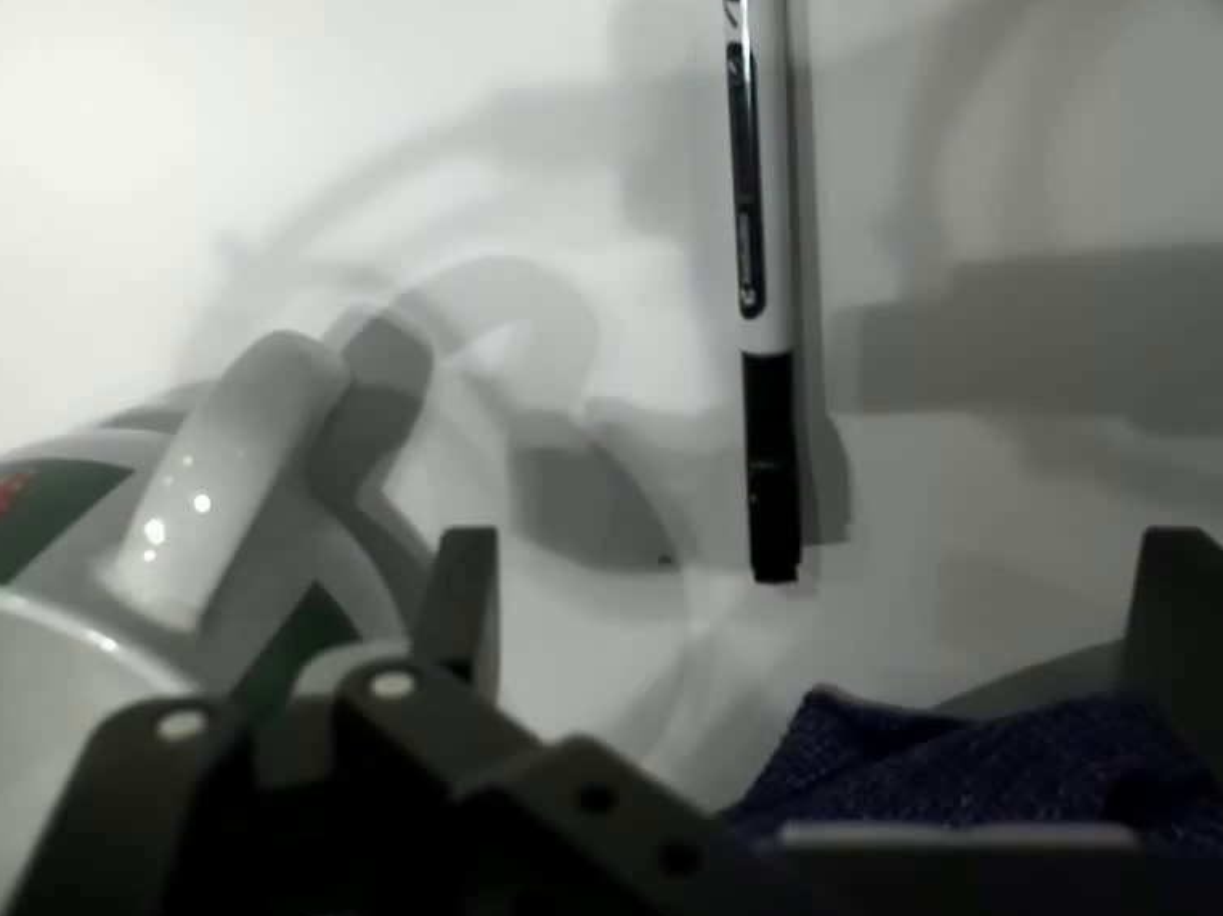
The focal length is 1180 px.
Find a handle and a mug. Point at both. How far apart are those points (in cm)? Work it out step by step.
Handle: pixel (249, 429), depth ≈ 18.1 cm
Mug: pixel (127, 568), depth ≈ 17.8 cm
Difference in the image plane ≈ 2.8 cm
Depth difference = 18.1 - 17.8 = 0.3 cm
Distance = √(difference in the image plane² + depth difference²) = √(2.8² + 0.3²) = 2.8 cm
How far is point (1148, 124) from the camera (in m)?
0.212
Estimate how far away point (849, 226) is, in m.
0.225
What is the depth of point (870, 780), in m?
0.248
